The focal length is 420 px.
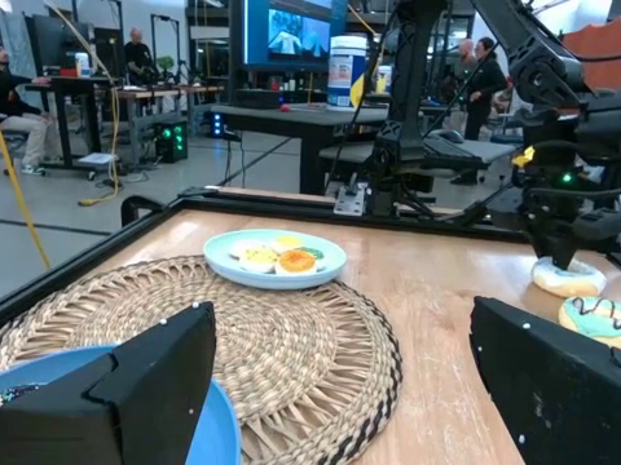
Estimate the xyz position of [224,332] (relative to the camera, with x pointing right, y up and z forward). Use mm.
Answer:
(-83, -97, 402)

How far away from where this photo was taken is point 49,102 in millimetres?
3823

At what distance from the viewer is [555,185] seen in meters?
0.52

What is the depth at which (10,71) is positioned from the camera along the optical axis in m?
3.90

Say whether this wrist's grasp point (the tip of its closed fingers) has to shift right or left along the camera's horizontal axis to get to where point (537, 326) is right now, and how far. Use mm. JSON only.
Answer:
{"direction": "right", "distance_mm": 39}

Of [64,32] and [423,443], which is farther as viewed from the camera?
[64,32]

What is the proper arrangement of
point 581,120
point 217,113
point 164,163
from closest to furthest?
point 581,120 < point 217,113 < point 164,163

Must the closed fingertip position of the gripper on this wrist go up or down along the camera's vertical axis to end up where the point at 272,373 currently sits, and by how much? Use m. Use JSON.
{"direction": "down", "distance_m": 0.099}

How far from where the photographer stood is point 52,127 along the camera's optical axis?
3.90 m

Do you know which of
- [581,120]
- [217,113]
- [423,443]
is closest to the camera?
[423,443]

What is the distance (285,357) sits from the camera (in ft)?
1.22

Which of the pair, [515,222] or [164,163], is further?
[164,163]

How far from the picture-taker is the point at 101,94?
3784mm

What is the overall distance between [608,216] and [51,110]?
452.7cm

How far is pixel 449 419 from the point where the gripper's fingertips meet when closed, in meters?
0.27

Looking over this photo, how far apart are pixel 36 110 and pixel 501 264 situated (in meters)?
4.55

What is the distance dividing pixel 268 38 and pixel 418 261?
2.938ft

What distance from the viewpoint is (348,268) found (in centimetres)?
57.2

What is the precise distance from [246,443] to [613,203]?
49.7 centimetres

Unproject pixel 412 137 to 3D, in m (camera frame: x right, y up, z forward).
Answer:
(0.167, 0.156, 0.695)

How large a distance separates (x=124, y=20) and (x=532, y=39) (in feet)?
17.56

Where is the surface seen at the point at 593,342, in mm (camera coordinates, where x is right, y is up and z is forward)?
(52, -21, 78)

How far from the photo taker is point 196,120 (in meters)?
5.57

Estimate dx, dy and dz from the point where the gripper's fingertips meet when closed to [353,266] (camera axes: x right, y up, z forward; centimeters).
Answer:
(5.2, -2.7, 46.9)

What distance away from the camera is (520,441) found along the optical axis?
0.09 metres

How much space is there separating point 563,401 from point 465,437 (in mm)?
271

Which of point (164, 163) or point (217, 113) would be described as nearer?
point (217, 113)
